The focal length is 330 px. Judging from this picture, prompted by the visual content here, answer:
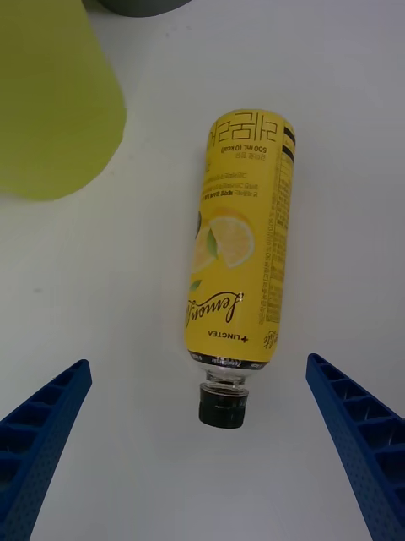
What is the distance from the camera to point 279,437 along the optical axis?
23.6cm

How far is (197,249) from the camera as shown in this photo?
0.718 ft

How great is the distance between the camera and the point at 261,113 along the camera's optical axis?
0.215 meters

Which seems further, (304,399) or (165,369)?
(165,369)

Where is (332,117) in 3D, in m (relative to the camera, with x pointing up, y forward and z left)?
(0.128, 0.271, -0.109)

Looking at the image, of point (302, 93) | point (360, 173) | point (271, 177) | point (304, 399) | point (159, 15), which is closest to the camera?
point (271, 177)

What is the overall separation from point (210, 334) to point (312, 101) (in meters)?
0.216

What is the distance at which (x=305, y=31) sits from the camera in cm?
28.9

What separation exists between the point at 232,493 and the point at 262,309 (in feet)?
0.464

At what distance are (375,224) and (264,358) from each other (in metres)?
0.138

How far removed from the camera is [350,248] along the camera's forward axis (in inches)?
9.88

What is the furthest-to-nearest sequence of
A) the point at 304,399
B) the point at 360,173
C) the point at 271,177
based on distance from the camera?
the point at 360,173 > the point at 304,399 > the point at 271,177

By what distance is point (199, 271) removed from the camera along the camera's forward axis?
212mm

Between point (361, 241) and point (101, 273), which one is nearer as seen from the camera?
point (361, 241)

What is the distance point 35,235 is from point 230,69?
233mm

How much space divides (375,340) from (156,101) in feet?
0.900

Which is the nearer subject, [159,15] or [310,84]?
[310,84]

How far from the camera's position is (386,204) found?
252 mm

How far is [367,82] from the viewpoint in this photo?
0.271 meters

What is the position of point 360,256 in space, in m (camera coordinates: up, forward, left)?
(0.012, 0.249, -0.120)

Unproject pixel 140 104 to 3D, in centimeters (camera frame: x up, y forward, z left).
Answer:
(15.6, 30.8, 5.7)

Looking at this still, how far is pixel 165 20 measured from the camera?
319 millimetres

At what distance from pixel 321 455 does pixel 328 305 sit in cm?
10.4
